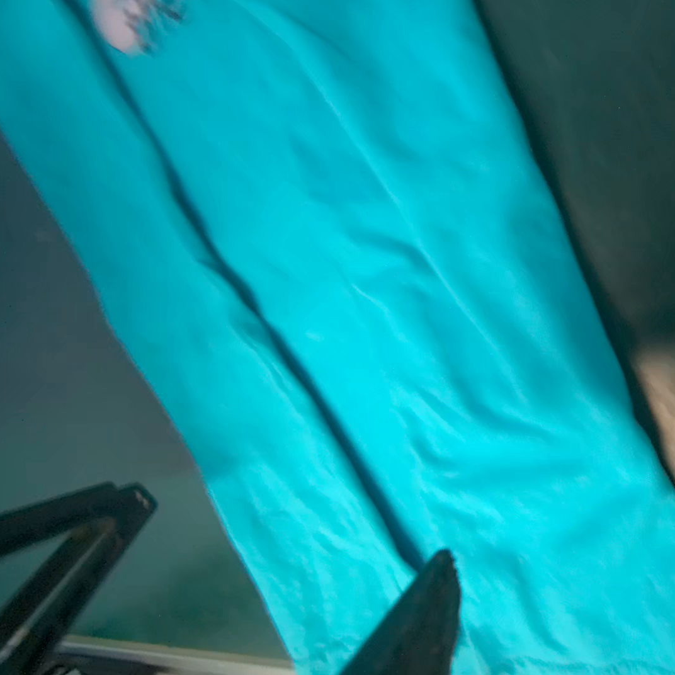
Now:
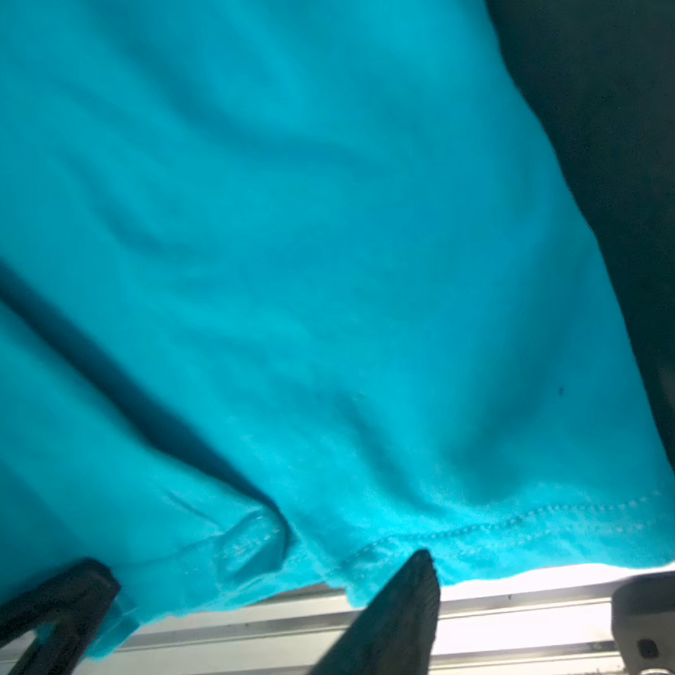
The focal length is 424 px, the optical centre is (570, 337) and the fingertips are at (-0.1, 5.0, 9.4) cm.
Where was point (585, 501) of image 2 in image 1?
[662, 667]
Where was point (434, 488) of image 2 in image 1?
[559, 630]
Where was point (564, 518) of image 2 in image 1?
out of view
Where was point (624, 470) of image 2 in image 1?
out of view
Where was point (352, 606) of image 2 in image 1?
out of view
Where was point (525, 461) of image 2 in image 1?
[622, 628]
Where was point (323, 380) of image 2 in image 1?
[503, 545]
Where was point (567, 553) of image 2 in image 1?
out of view
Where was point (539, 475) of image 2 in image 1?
[631, 639]
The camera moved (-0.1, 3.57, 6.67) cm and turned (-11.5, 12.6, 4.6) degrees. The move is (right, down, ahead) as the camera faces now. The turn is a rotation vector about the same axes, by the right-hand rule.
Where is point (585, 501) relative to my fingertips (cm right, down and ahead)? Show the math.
Match in image 1: (662, 667)
Lens distortion: small, but non-square pixels can throw off triangulation
Depth by eye: about 10.3 cm
Right of the camera: about 0.4 cm
Down from the camera: about 3.7 cm
From the fingertips = (right, down, depth) - fingertips = (0.4, 3.7, 10.3) - (-0.1, 5.0, 9.4) = (0.5, -1.3, 0.9) cm
Between the fingers? maybe
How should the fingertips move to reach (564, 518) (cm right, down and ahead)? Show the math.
Match in image 1: out of view, so can't triangulate
Depth by eye: about 10.7 cm
Right of the camera: about -0.2 cm
Down from the camera: about 4.3 cm
From the fingertips = (right, down, depth) - fingertips = (-0.2, 4.3, 10.7) - (-0.1, 5.0, 9.4) = (-0.1, -0.7, 1.3) cm
Between the fingers? maybe
